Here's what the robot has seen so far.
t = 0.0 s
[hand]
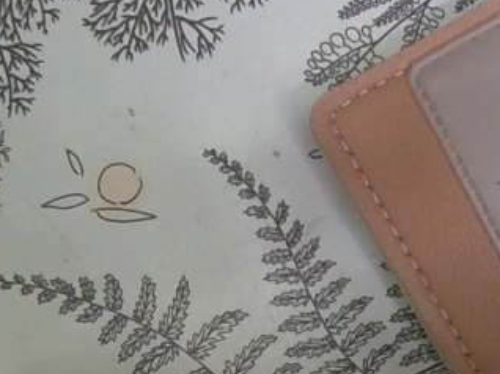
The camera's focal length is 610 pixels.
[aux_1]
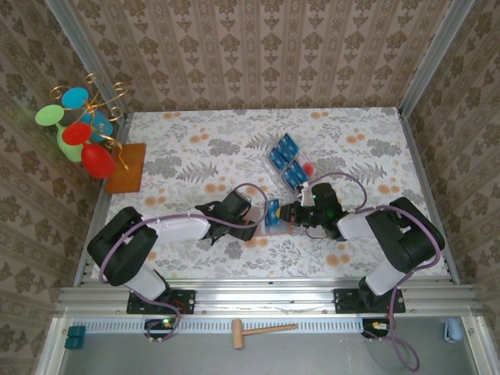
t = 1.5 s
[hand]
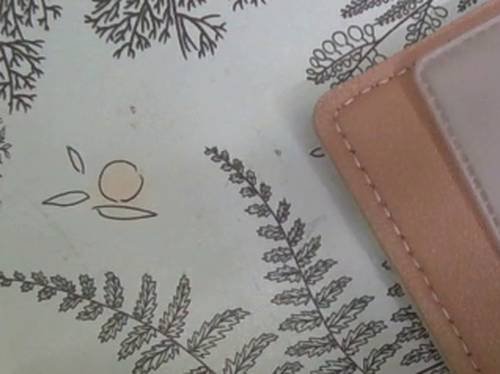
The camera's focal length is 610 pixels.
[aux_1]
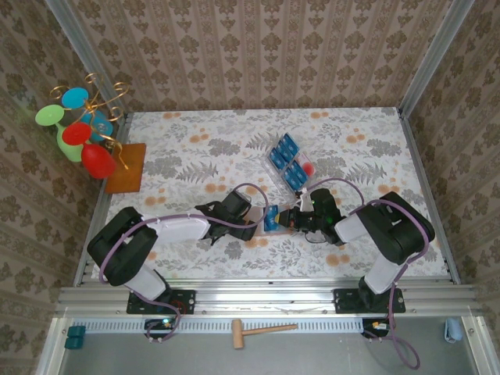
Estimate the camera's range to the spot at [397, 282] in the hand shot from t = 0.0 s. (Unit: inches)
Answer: Roughly 3.8 inches from the viewpoint.
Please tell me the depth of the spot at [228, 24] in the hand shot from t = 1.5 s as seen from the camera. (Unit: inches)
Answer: Somewhere near 4.2 inches.
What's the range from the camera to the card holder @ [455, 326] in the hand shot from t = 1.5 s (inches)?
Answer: Approximately 3.6 inches.
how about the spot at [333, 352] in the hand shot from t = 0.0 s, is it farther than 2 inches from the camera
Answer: Yes.
